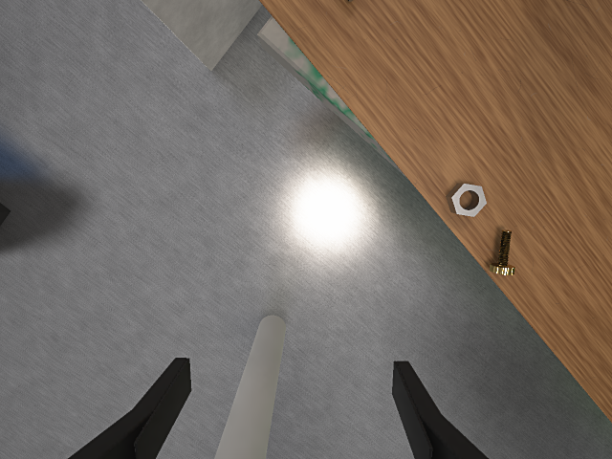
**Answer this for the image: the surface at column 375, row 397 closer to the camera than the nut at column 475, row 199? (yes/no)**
No.

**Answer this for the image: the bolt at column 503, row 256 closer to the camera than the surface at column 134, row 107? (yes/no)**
Yes.

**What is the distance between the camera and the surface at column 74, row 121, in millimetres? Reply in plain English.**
The distance from the camera to the surface at column 74, row 121 is 1087 millimetres.

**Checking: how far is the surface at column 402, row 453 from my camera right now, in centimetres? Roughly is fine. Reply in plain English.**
The distance between the lens and the surface at column 402, row 453 is 125 centimetres.

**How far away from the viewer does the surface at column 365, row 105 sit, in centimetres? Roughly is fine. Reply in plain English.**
Along the camera's viewing axis, the surface at column 365, row 105 is 22 centimetres out.

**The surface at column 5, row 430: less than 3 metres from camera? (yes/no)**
Yes.

